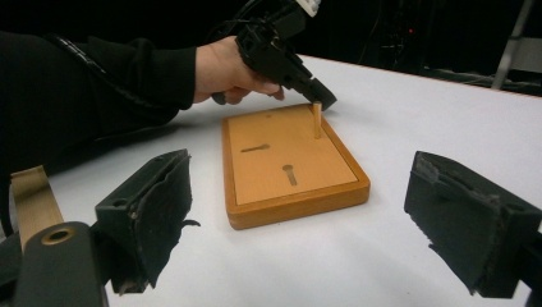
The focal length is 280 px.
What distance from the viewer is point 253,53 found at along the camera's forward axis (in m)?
0.288

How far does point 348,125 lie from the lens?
0.348 m

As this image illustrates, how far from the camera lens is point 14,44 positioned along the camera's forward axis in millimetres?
247

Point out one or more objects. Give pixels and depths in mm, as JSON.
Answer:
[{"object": "wooden peg", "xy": [316, 119], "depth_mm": 293}]

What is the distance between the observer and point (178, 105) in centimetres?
33.3

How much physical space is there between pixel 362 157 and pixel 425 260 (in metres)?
0.124

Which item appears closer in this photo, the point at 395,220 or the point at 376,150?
the point at 395,220

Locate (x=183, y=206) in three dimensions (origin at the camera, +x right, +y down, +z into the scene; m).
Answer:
(-0.028, 0.017, 0.090)

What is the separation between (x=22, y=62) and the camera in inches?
9.69

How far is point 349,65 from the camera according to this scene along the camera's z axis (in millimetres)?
534

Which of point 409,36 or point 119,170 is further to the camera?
point 409,36

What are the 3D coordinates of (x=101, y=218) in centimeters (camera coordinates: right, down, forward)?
(-3.8, 1.5, 6.3)

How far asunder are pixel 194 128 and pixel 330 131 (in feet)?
0.622

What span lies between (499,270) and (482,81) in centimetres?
209.0

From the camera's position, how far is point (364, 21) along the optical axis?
1483 millimetres

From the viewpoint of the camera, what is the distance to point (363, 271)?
188mm

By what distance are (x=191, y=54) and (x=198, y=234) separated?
7.82 inches

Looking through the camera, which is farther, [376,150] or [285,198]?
[376,150]
